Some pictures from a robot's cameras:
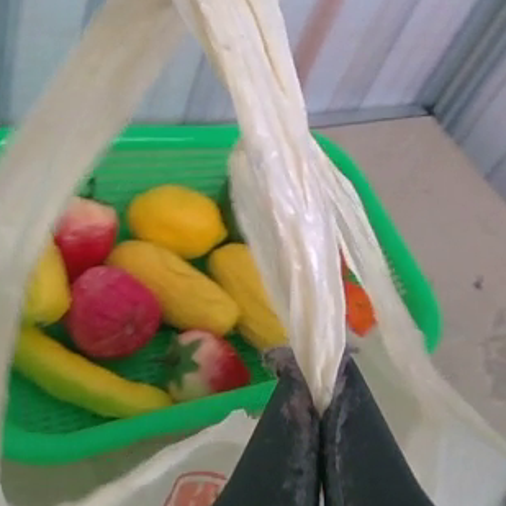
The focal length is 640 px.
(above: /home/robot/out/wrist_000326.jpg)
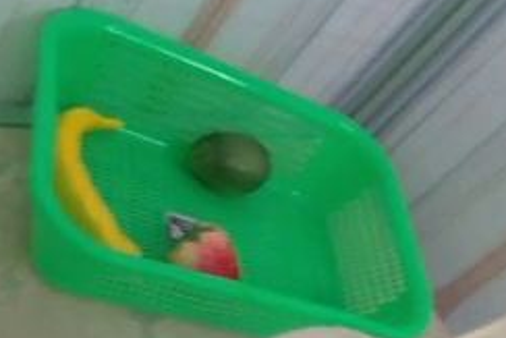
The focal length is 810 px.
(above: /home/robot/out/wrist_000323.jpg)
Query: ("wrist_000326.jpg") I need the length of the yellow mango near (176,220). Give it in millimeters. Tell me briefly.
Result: The actual length of the yellow mango near (176,220) is close to 88 millimetres.
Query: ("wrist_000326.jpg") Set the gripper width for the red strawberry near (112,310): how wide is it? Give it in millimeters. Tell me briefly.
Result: A gripper closing on the red strawberry near (112,310) needs an opening of about 69 millimetres.
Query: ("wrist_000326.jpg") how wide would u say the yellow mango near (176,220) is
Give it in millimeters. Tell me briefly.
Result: The yellow mango near (176,220) is roughly 58 millimetres across.
